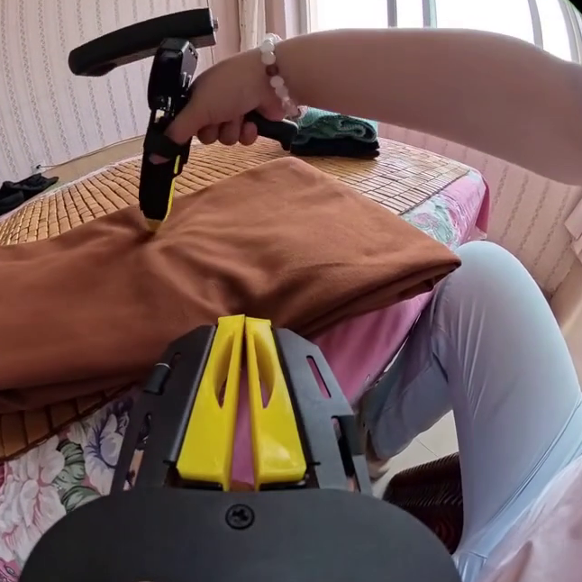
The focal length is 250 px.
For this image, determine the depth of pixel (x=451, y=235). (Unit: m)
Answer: About 0.496 meters.
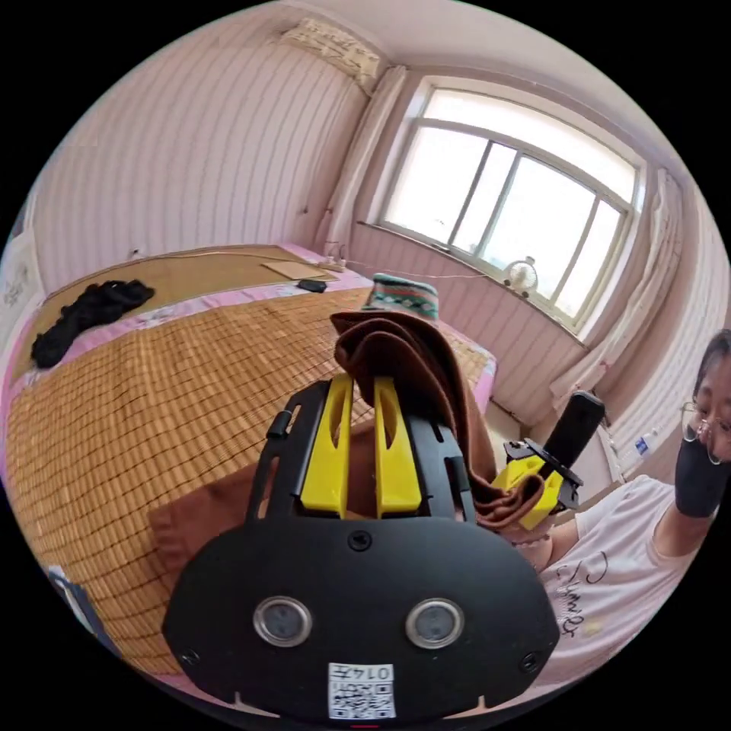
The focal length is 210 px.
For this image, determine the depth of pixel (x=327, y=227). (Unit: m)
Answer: About 2.205 meters.
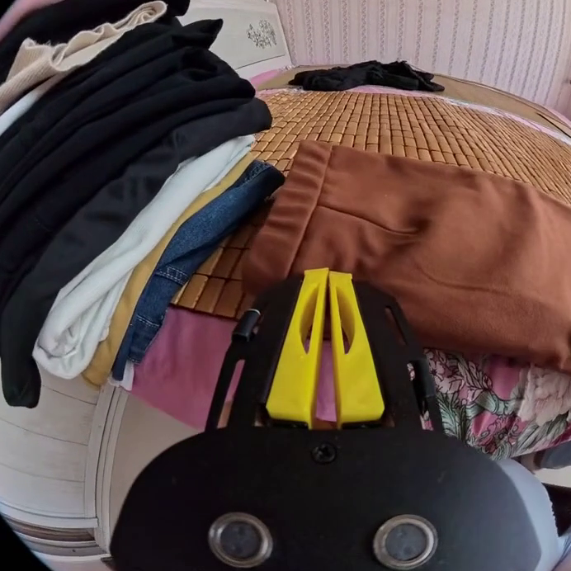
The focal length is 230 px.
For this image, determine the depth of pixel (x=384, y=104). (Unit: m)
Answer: About 0.626 meters.
